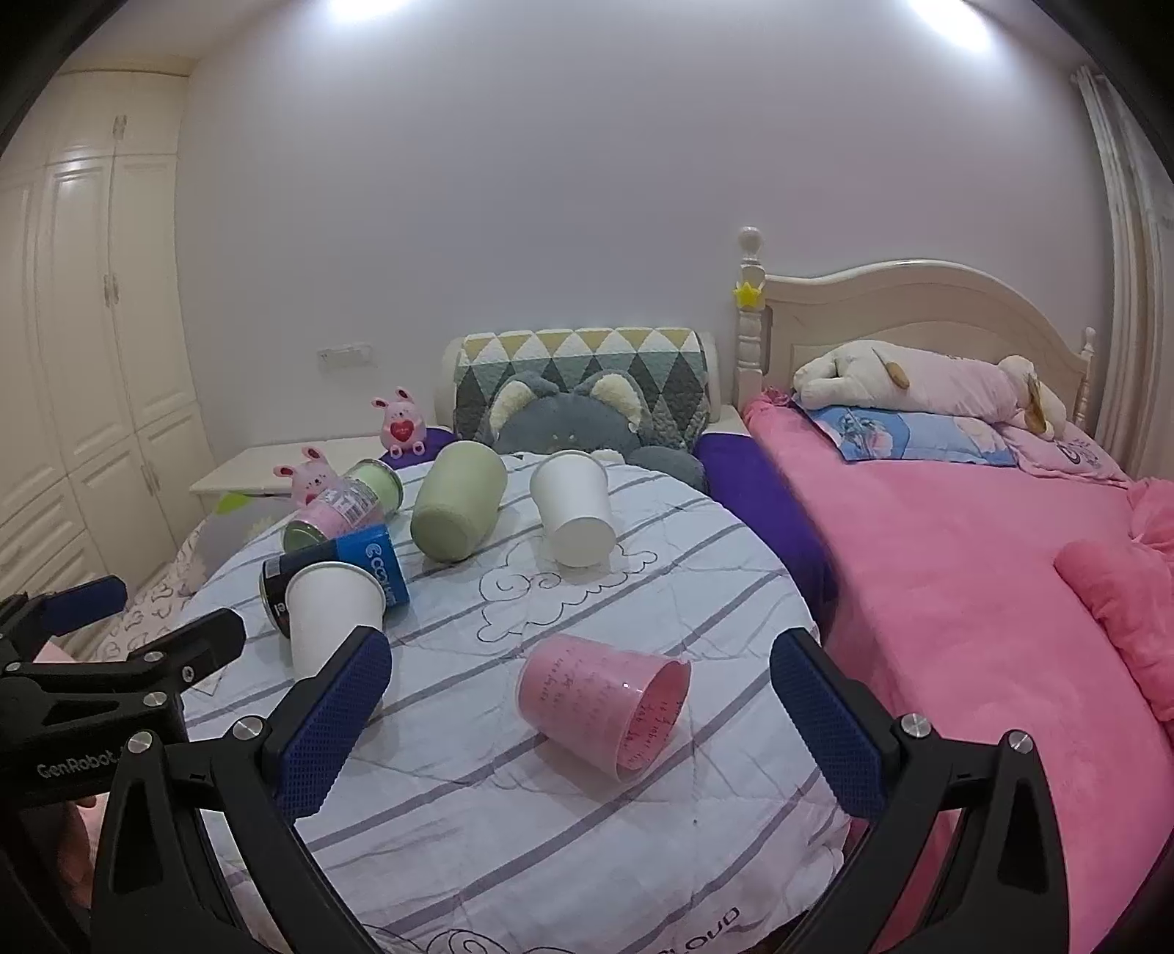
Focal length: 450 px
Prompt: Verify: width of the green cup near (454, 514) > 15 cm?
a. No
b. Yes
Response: a

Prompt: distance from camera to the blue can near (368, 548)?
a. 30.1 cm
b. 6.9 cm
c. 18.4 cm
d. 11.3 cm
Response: a

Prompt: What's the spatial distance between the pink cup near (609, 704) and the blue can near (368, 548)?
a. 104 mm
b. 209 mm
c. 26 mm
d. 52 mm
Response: b

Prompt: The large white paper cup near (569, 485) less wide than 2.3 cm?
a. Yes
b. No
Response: b

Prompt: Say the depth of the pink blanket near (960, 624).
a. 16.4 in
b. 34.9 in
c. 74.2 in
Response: a

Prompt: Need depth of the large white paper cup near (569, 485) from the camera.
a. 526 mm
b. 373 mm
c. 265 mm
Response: b

